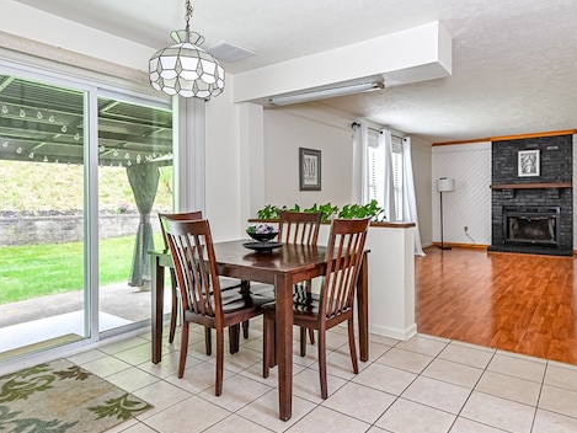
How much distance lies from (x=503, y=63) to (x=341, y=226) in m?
2.76

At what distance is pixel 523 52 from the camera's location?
3.53 metres

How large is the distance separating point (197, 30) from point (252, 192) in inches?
66.4

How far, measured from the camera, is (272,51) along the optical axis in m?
3.62

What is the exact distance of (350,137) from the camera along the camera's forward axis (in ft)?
20.7

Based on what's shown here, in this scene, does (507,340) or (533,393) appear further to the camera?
(507,340)

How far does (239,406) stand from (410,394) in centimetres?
97

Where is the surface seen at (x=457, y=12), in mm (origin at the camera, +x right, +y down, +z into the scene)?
(1173, -1412, 2798)

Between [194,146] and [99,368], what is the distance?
1.97 m

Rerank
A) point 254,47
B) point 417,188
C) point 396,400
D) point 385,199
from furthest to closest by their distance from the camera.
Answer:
point 417,188 → point 385,199 → point 254,47 → point 396,400

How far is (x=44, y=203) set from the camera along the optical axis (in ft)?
9.99

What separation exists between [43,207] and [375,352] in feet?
8.56

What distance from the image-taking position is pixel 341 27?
3.09 m

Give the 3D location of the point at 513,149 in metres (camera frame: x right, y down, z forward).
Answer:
(4.54, -1.35, 7.99)

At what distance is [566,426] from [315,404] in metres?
1.25

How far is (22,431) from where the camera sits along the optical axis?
2066mm

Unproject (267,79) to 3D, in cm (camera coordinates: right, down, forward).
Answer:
(-20, -133, 402)

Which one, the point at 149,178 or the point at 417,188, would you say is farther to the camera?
the point at 417,188

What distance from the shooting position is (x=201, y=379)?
2577mm

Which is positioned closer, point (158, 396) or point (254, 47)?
point (158, 396)

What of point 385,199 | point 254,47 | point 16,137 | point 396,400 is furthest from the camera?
point 385,199

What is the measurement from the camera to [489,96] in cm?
505

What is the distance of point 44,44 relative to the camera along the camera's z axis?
288cm
